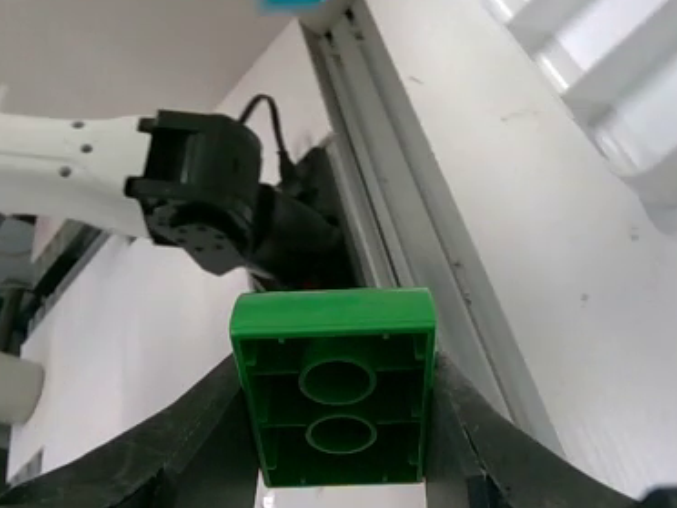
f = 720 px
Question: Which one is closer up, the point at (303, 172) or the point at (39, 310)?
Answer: the point at (303, 172)

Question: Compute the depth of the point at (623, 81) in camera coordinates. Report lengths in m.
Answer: about 0.378 m

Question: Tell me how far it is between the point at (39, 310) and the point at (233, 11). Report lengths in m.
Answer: about 0.554 m

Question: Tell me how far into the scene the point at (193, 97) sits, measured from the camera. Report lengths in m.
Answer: about 0.761 m

